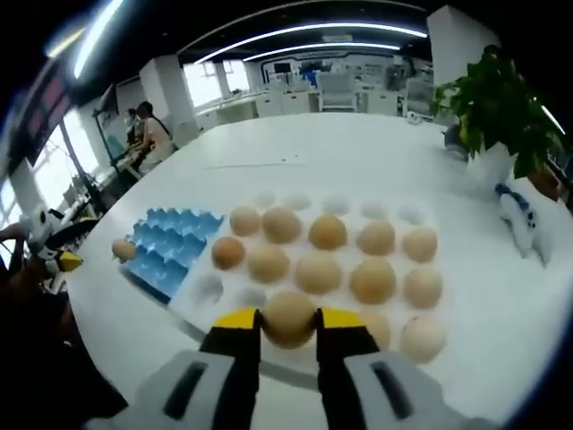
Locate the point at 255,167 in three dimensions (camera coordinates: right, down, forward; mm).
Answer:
(-81, -131, 438)

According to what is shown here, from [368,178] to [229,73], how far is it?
692.7 centimetres

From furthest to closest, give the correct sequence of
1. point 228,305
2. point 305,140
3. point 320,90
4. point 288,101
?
point 288,101 → point 320,90 → point 305,140 → point 228,305

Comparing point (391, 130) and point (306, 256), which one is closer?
point (306, 256)

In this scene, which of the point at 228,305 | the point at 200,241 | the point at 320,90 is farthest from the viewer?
the point at 320,90

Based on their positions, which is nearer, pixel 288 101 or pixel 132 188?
pixel 132 188

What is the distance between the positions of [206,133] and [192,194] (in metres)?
0.773

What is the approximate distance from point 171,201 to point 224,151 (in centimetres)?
27.3

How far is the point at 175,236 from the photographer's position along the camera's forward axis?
256mm

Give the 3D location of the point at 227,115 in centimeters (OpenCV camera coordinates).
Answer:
(-105.9, -185.1, 275.6)

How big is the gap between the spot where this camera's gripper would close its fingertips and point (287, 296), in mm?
20

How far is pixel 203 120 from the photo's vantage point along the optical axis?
2732mm

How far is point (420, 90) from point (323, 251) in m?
2.681

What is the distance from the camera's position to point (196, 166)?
541 millimetres

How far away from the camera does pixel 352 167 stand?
0.372 metres

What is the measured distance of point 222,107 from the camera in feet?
8.587

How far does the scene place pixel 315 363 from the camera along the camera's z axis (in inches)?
4.52

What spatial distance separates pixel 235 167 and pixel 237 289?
366mm

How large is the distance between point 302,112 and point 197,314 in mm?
2616

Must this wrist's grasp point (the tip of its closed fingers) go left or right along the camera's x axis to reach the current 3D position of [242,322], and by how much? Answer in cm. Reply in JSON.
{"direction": "left", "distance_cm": 3.5}

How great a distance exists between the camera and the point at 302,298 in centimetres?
11.4

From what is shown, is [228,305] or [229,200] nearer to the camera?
[228,305]

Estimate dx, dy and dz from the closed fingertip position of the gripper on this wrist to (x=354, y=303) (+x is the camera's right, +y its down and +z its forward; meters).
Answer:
(0.045, 0.014, 0.015)

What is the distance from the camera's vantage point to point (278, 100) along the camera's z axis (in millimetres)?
2193

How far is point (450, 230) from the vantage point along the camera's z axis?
20.6 centimetres

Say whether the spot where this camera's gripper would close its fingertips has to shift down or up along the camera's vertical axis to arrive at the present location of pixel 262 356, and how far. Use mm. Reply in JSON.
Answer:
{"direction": "down", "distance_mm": 57}

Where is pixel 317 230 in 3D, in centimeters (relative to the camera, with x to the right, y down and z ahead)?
(3.0, 0.9, 19.6)
